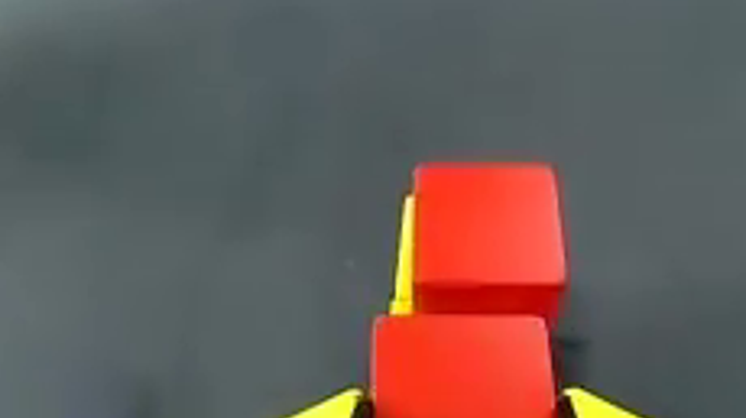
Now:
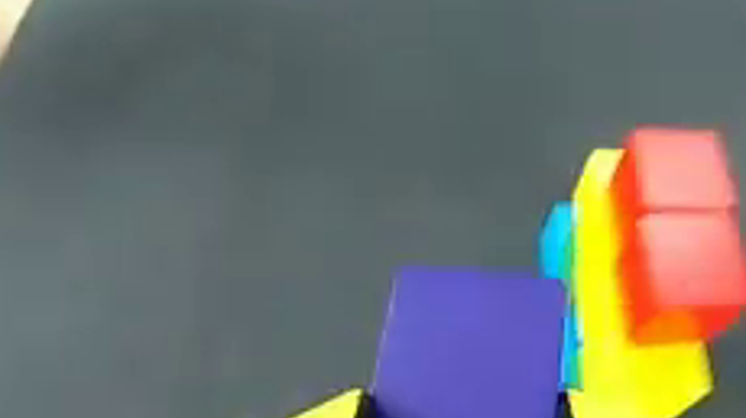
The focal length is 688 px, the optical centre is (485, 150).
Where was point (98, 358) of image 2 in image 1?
out of view
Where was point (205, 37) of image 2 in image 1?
[78, 69]
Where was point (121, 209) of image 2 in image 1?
out of view
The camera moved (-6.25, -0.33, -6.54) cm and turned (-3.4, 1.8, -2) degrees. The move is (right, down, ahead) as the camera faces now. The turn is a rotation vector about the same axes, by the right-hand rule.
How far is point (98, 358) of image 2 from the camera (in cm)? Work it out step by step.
Match in image 1: out of view, so can't triangulate
Depth ≈ 25.6 cm
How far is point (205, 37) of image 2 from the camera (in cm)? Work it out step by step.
Match in image 1: (78, 69)
Lens distortion: too large to triangulate
Depth ≈ 37.6 cm
